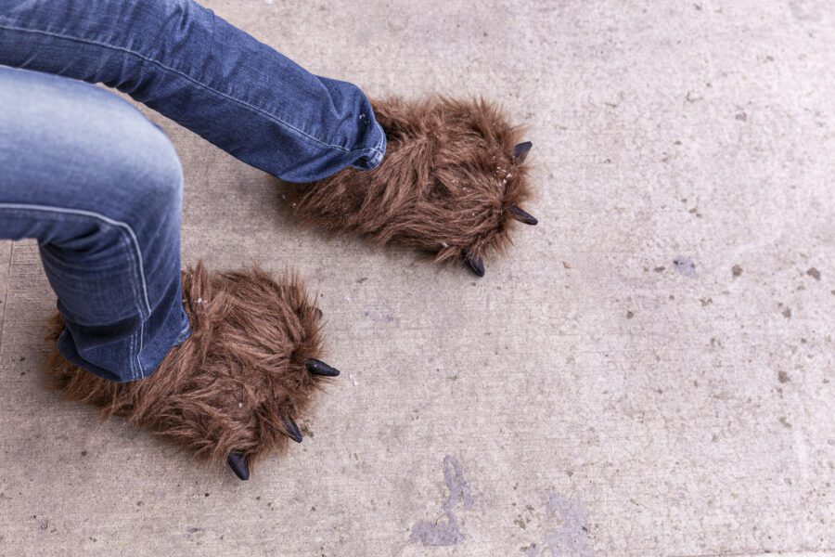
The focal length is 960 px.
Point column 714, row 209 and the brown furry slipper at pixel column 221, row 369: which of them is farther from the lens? Point column 714, row 209 is further away.
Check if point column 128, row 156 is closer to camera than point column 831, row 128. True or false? True
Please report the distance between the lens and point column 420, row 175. The camera is 1198 mm from point column 420, row 175.
